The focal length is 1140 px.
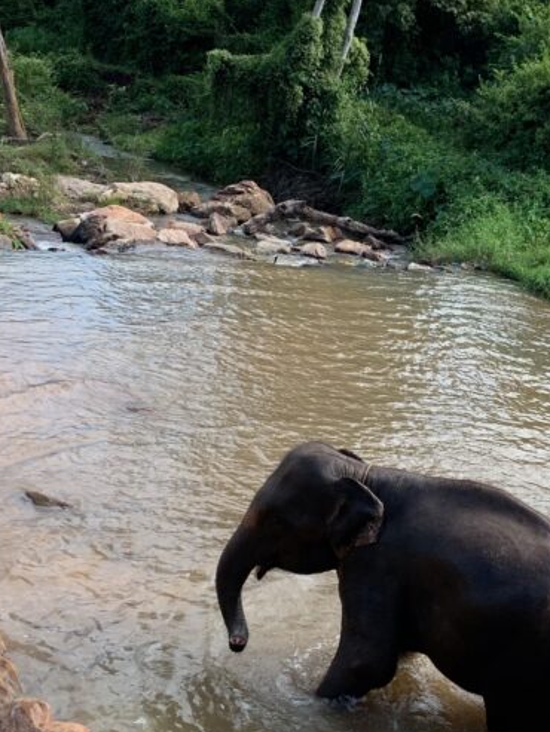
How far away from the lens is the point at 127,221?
20.1m

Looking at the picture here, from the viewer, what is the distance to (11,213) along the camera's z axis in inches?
848

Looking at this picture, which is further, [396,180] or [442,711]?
[396,180]

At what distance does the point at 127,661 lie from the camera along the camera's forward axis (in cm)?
603

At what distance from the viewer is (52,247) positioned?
62.7ft

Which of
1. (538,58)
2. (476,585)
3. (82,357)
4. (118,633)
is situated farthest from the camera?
(538,58)

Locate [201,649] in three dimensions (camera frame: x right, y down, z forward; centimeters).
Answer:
(-40, 154, 620)

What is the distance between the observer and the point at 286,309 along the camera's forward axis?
15.7 meters

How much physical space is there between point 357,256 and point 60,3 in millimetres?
24480

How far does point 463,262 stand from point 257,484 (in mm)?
12404

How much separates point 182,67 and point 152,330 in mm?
24557

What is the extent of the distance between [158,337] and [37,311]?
1.78m

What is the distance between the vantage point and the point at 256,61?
27132 mm

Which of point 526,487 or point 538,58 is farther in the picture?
point 538,58

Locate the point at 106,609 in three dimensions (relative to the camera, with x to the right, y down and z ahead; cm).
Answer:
(-96, 140, 658)

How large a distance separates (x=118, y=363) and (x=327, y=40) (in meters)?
17.9

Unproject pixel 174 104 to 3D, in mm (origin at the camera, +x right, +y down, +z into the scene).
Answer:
(-2941, -7754, 34382)

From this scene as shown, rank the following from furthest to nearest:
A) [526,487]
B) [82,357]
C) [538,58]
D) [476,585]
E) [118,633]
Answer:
[538,58]
[82,357]
[526,487]
[118,633]
[476,585]

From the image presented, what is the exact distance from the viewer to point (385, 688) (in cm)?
599

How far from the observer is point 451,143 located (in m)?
26.2

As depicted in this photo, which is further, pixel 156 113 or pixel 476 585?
pixel 156 113

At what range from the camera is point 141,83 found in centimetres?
3569

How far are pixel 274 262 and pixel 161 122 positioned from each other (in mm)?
14919
